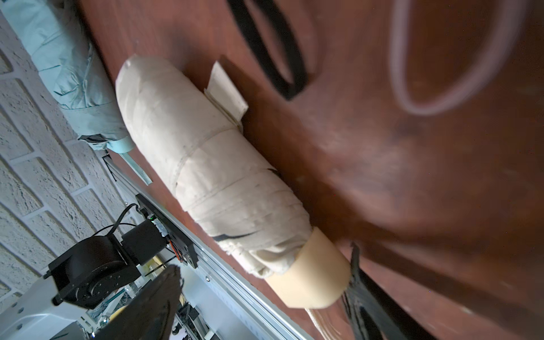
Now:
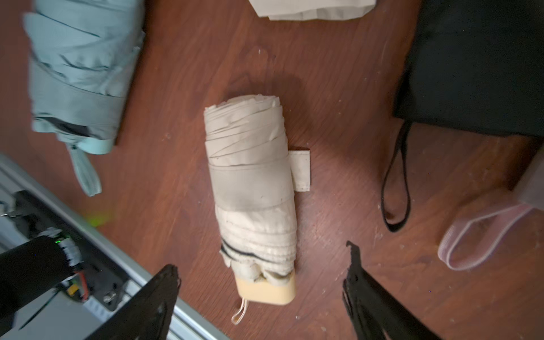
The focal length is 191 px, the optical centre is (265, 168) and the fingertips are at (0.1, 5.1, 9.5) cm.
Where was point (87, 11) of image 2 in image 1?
[44, 51]
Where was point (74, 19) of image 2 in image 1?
[44, 62]
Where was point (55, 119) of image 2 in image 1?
[83, 136]
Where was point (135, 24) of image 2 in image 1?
[73, 38]
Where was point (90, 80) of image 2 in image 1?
[77, 99]
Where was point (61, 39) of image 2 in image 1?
[49, 81]
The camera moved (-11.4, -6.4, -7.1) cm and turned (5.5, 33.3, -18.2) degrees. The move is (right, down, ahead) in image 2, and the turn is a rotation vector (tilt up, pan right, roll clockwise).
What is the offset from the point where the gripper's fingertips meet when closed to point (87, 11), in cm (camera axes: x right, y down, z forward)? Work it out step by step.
Same point in image 1: (44, 51)
Lens distortion: small
Without the rotation = (44, 51) rotated by (-5.5, -33.3, 18.2) degrees = (-476, -374)
Shift in x = -476 - 87 = -563 px
Pixels from centre = -476 - 265 = -741 px
Depth = (focal length * move right - pixels from centre * move ahead) / shift = (191 * (-11.4) - (-741) * (-7.1)) / (-563) = (-2177.4 - 5261.1) / (-563) = -7438.5 / (-563) = 13.2 cm
Right of the camera ~ -12.4 cm
Down from the camera ~ -10.2 cm
Offset = (right, down, depth) - fingertips = (-12.4, -10.2, 13.2) - (0.1, 5.1, 9.5) = (-12.5, -15.3, 3.7) cm
Would the fingertips close on that exact spot? no
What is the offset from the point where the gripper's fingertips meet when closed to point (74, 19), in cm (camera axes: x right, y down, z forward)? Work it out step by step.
Same point in image 1: (44, 62)
Lens distortion: small
Without the rotation = (44, 62) rotated by (-5.5, -33.3, 18.2) degrees = (-509, -359)
Shift in x = -509 - 74 = -583 px
Pixels from centre = -509 - 265 = -774 px
Depth = (focal length * move right - pixels from centre * move ahead) / shift = (191 * (-11.4) - (-774) * (-7.1)) / (-583) = (-2177.4 - 5495.4) / (-583) = -7672.8 / (-583) = 13.2 cm
Right of the camera ~ -13.3 cm
Down from the camera ~ -9.6 cm
Offset = (right, down, depth) - fingertips = (-13.3, -9.6, 13.2) - (0.1, 5.1, 9.5) = (-13.4, -14.7, 3.7) cm
Would the fingertips close on that exact spot? no
